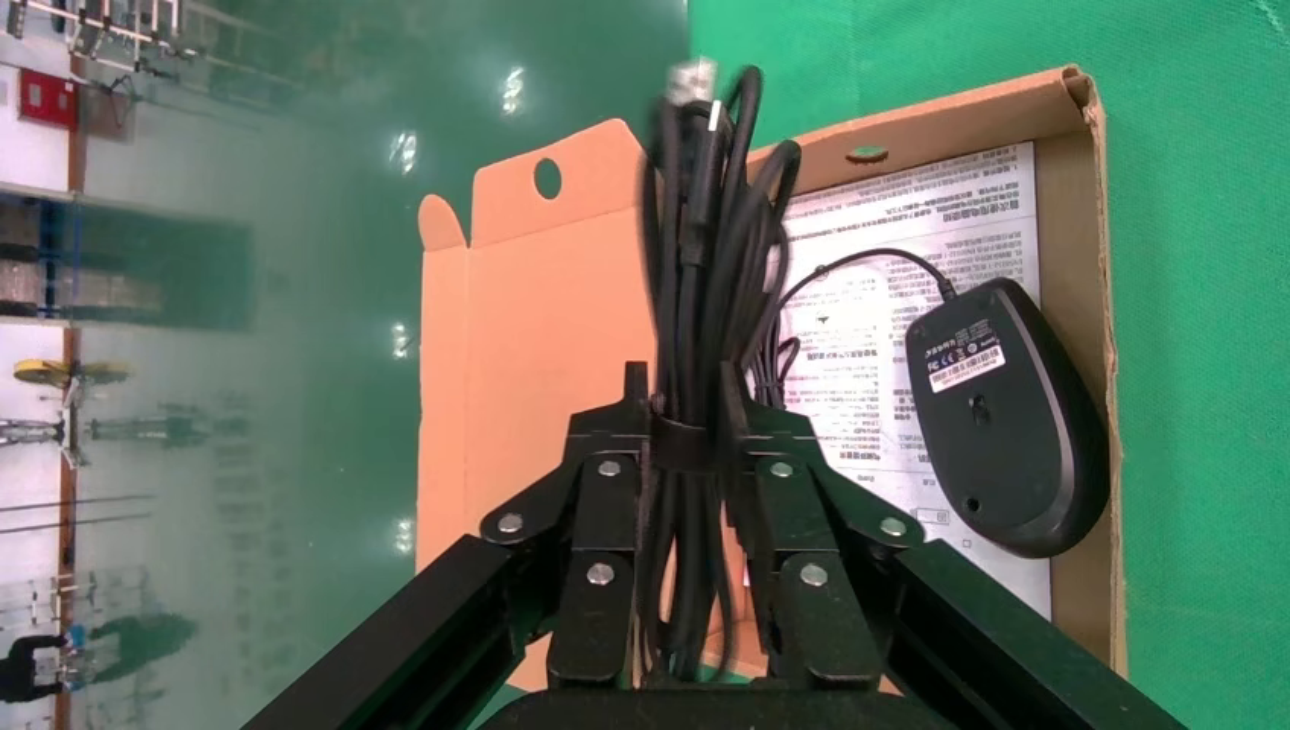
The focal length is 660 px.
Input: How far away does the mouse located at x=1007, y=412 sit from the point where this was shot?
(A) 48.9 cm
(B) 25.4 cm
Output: B
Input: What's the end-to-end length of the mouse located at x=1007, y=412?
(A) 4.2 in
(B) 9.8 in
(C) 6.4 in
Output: A
